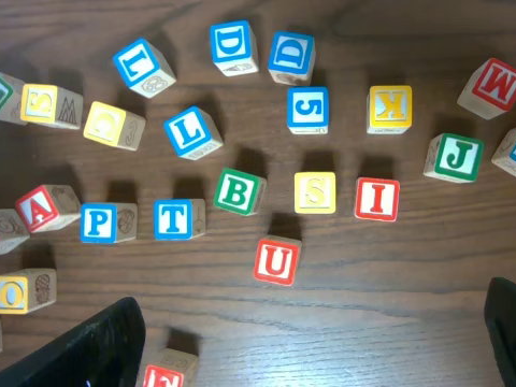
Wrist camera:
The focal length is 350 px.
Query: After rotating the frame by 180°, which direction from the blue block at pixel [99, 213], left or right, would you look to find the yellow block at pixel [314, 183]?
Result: left
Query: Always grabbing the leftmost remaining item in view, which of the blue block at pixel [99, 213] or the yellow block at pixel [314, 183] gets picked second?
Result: the yellow block
